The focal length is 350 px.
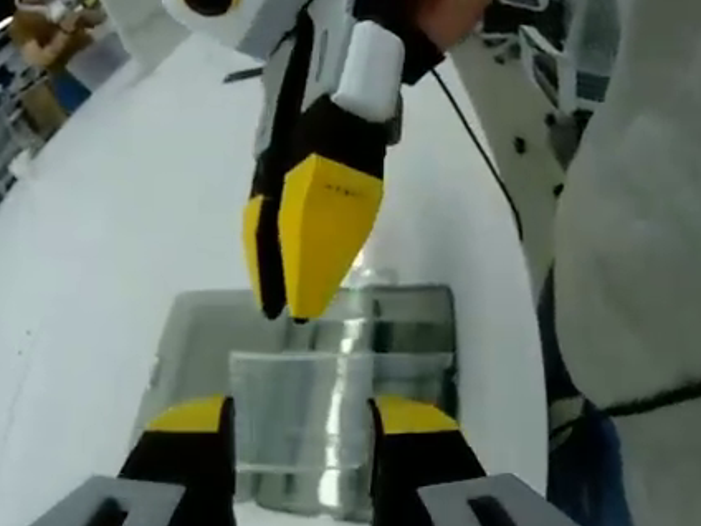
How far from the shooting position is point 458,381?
0.25 m

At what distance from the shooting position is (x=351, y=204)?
0.10 metres

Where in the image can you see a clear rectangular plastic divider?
[303,425]

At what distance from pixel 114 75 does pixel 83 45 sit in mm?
234

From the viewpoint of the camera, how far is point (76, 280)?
0.37 m

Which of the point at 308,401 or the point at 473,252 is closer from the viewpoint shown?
the point at 308,401

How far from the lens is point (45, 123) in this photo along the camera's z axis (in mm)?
2446

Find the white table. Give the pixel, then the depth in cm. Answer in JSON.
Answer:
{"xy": [83, 280], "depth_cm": 37.0}

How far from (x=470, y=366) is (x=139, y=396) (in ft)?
0.96

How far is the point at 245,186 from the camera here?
0.41m

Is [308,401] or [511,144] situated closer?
[308,401]

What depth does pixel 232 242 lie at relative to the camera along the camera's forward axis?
1.193 ft

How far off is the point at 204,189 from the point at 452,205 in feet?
1.01

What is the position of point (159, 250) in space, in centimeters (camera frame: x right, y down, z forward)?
(-22.6, -1.4, 37.5)

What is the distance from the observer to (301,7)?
123mm

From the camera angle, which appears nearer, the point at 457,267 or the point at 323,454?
the point at 323,454

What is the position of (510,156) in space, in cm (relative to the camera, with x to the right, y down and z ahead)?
(74.7, -47.1, 144.5)

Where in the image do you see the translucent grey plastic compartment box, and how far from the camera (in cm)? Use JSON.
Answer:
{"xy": [394, 320], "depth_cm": 27.2}

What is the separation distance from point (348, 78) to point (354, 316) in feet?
0.69

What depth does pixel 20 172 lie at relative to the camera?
0.58m
